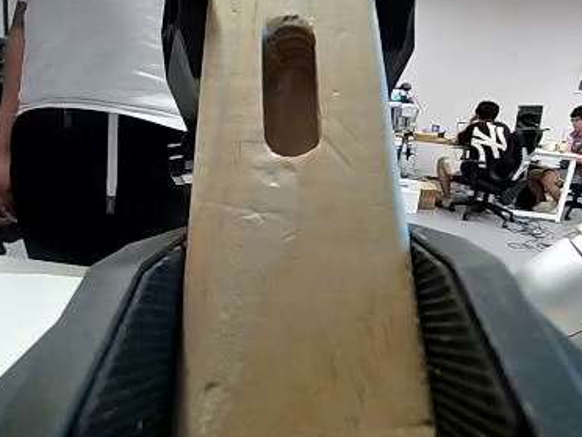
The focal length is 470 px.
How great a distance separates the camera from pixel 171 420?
7.0 cm

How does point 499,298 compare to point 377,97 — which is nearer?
point 499,298

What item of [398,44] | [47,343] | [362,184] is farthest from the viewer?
[398,44]

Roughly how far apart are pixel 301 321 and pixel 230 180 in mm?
27

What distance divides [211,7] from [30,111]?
2.612ft

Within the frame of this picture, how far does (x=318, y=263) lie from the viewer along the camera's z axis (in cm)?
7.8

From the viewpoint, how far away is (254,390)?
2.79 inches

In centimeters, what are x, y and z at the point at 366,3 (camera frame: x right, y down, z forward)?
(1.6, -4.5, 9.8)

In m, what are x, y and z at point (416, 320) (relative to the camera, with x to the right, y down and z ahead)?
(0.020, 0.016, 0.075)

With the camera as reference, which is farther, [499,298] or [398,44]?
[398,44]

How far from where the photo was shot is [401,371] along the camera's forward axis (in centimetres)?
7.2

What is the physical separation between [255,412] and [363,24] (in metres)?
0.075

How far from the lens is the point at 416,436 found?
0.224 ft

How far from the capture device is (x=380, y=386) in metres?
0.071

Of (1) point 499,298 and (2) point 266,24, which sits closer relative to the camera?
(1) point 499,298

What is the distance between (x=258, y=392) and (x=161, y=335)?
1.7cm

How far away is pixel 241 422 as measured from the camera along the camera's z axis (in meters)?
0.069

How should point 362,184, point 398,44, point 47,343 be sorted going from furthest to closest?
1. point 398,44
2. point 362,184
3. point 47,343

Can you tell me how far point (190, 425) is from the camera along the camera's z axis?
0.226ft

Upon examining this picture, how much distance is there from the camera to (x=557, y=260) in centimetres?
34.2

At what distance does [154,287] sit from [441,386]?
0.044 m

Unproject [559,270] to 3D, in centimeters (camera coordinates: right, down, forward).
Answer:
(18.7, 3.6, 33.7)
